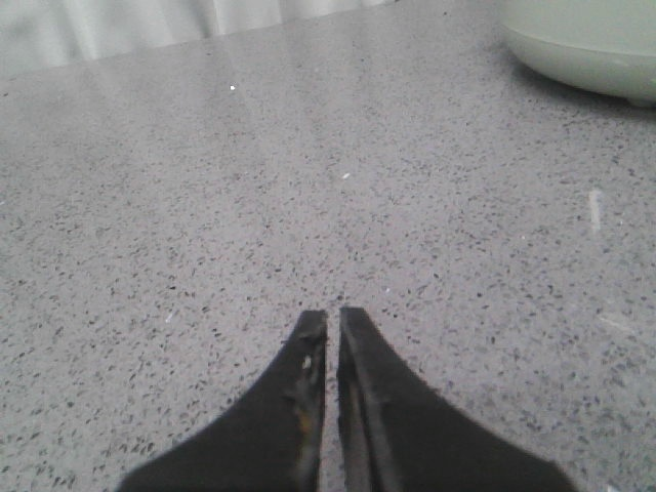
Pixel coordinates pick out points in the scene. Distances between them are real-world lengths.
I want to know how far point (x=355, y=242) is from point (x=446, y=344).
2.8 in
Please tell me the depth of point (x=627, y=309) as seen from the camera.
6.8 in
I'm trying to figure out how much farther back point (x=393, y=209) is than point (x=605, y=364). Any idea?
3.5 in
